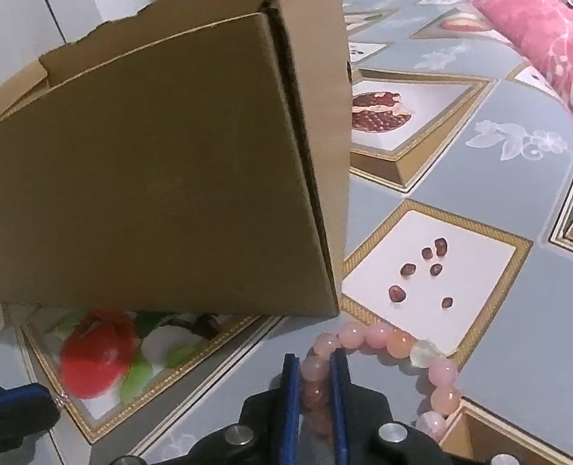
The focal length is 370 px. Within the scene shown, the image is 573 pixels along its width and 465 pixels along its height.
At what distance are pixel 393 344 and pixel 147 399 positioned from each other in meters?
0.10

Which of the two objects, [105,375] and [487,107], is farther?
[487,107]

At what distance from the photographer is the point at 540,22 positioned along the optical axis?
29.2cm

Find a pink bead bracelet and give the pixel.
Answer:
(392,351)

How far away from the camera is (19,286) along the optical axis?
0.17m

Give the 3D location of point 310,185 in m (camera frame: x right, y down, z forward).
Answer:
(0.006, -0.012, 0.095)

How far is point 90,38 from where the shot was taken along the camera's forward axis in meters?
0.27

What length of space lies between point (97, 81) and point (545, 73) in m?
0.35

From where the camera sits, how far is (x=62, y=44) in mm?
1409

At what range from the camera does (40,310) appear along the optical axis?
0.19 metres

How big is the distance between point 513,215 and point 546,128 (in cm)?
8.1

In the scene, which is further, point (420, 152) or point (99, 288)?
point (420, 152)

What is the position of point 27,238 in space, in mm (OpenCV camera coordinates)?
(-110, -1, 126)

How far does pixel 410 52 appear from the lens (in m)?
0.30

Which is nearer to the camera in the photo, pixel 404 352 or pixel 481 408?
pixel 481 408

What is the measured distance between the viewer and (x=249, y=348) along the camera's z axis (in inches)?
5.56

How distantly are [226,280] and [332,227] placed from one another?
0.141ft

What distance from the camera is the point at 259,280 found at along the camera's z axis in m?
0.13
